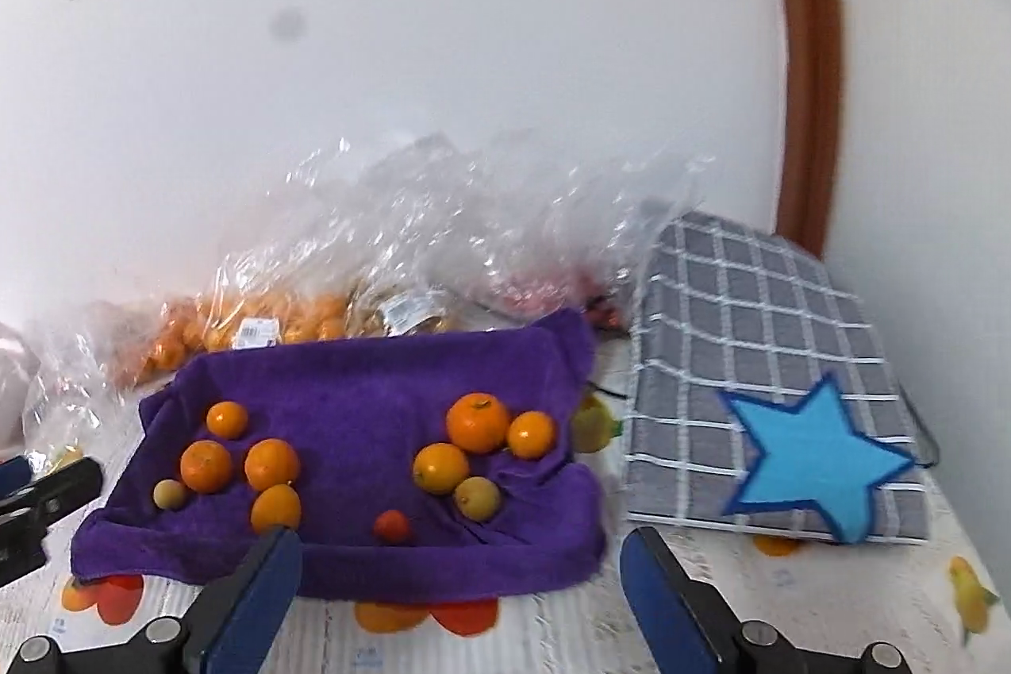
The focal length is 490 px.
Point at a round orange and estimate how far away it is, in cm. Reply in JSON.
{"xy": [475, 418], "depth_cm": 32.3}
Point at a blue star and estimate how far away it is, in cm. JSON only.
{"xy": [815, 462], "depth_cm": 26.7}
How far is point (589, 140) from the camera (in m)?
0.471
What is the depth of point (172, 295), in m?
0.545
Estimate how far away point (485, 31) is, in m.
0.394
